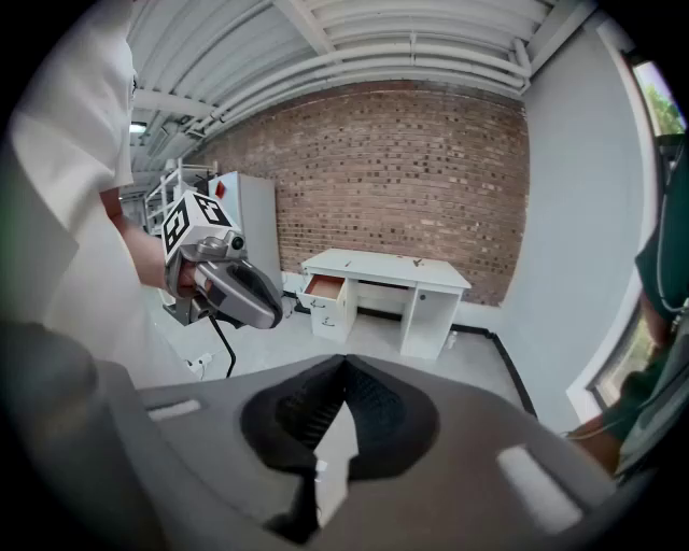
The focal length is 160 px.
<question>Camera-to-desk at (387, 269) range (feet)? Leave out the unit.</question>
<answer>3.8</answer>
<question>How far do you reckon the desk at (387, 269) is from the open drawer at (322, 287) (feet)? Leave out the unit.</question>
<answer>1.8</answer>
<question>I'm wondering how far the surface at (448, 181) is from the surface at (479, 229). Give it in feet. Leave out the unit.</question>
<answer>1.8</answer>
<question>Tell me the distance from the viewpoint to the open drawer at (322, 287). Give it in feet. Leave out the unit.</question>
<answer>4.5</answer>
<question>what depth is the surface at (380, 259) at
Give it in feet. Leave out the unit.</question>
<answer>4.6</answer>
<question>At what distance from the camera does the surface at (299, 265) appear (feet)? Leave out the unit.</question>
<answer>6.6</answer>
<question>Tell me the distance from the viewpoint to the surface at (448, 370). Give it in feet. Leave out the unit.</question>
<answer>3.7</answer>
